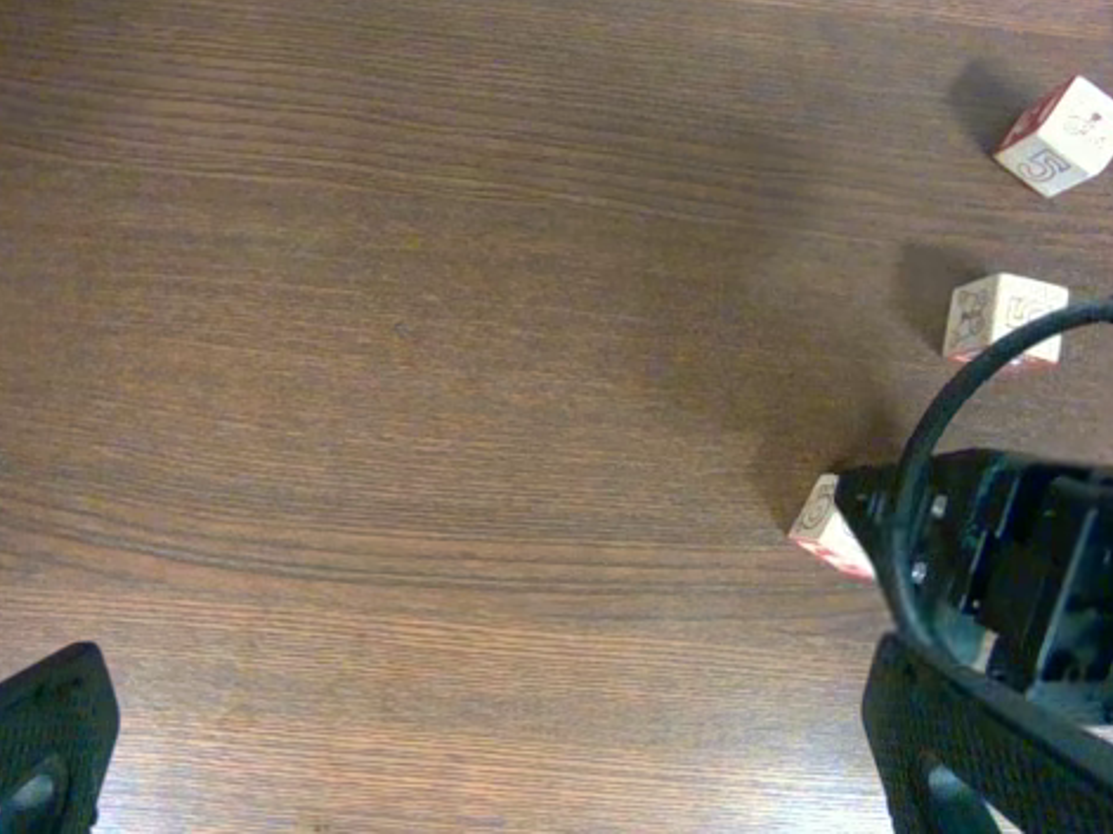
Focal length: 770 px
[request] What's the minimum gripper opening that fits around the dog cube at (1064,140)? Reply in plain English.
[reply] I'd estimate 37 mm.
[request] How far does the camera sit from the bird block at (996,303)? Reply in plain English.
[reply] That's 302 mm.
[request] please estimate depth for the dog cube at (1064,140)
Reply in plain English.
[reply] The camera is 308 mm from the dog cube at (1064,140).
